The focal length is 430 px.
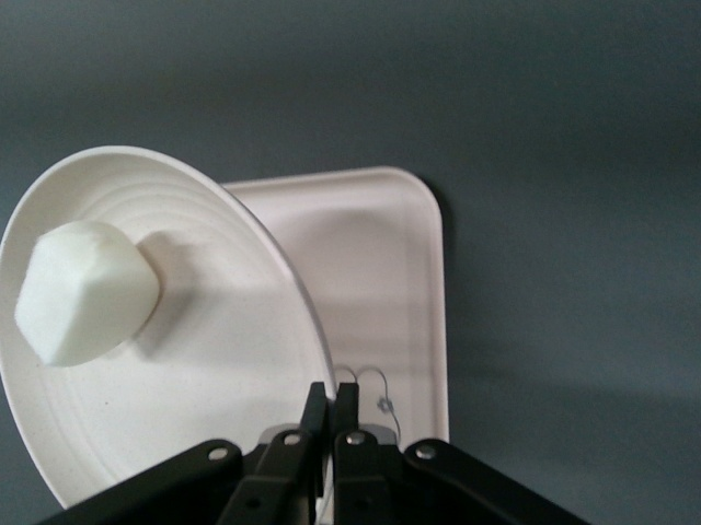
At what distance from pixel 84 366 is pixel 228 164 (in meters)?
0.157

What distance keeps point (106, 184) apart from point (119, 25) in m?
0.225

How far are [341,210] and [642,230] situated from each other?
16.9 cm

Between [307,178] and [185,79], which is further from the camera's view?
[185,79]

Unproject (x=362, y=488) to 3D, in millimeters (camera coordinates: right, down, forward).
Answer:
(2, 49, 92)

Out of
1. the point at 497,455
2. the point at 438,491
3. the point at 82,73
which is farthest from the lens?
the point at 82,73

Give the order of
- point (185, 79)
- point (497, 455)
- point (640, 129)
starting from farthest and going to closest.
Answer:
point (185, 79) → point (497, 455) → point (640, 129)

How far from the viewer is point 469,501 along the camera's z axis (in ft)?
0.303

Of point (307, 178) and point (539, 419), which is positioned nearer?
point (539, 419)

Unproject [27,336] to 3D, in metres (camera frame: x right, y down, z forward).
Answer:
(-0.142, 0.032, 0.183)

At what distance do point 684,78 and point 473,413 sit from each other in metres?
0.213

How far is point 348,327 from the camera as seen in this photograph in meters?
0.271

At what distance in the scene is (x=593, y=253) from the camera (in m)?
0.231

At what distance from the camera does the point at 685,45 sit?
21.6 cm

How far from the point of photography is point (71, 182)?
0.178 metres

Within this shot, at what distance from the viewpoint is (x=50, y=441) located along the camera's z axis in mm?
208

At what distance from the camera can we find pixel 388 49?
26.3 cm

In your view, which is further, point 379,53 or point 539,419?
point 379,53

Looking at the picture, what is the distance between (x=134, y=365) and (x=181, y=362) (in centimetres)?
2.8

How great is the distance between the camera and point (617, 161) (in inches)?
8.90

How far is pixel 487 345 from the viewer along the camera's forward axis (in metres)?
0.249

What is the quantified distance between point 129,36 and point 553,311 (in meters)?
0.361

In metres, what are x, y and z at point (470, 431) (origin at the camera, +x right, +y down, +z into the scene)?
(0.070, 0.101, 0.253)
